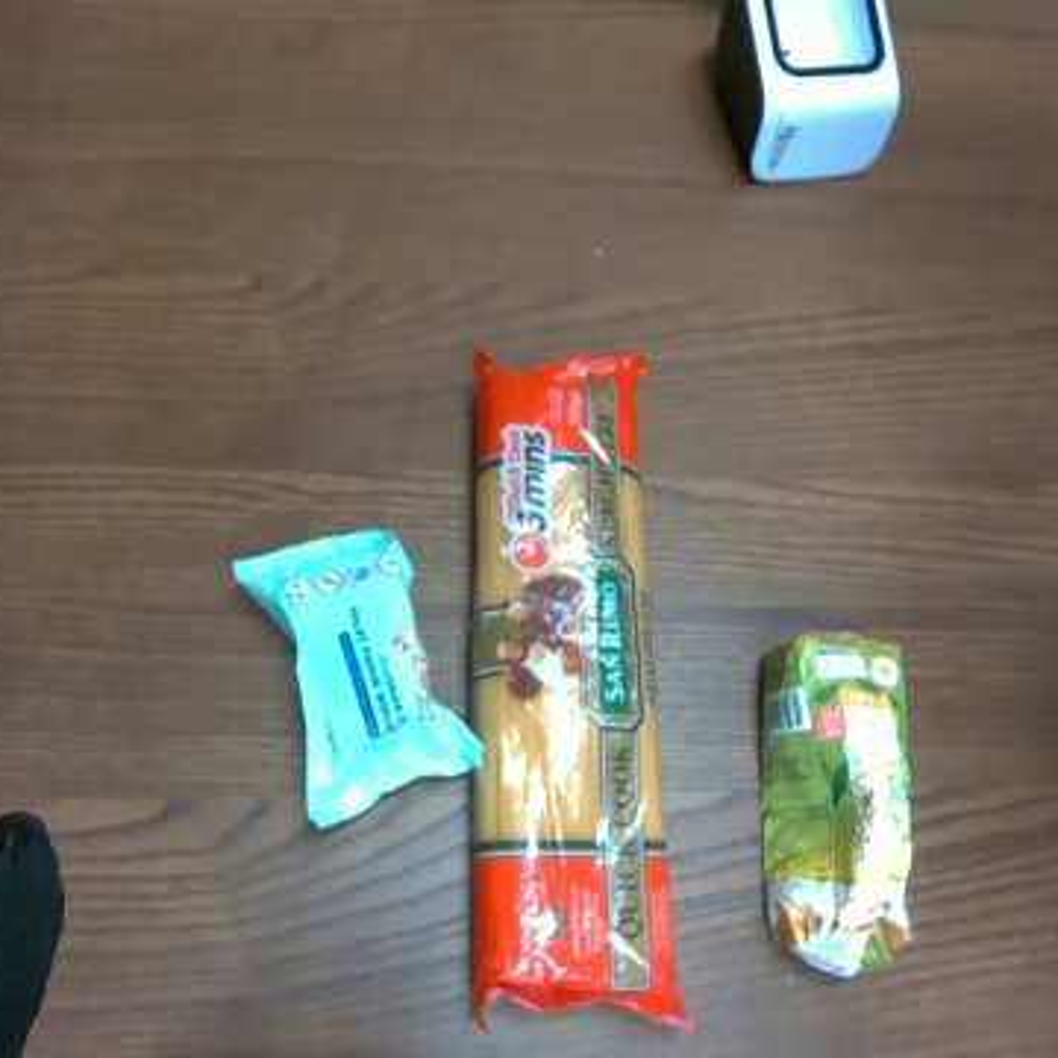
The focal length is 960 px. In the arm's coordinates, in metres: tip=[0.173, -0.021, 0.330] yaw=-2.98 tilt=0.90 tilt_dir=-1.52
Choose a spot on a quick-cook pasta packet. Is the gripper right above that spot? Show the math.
Quick-cook pasta packet: pixel (574, 900)
Spot straight below the gripper: (428, 944)
Error right in the picture ≈ 0.057 m
Error up in the picture ≈ 0.016 m
Picture right, in the arm's axes = (cos(yaw), sin(yaw)) = (cos(-2.98), sin(-2.98)) = (-0.987, -0.161)
Picture up, in the arm's axes = (-sin(yaw), cos(yaw)) = (0.161, -0.987)
Move = error right × picture right + error up × picture up = 0.057 × (-0.987, -0.161) + 0.016 × (0.161, -0.987) = (-0.054, -0.025) m
Target = tip + move = (0.173, -0.021) + (-0.054, -0.025) = (0.119, -0.046) m
Length of the move = √((-0.054)² + (-0.025)²) = 0.060 m
Lined up (within 0.02 m)? 0.060 ≥ 0.02, so no
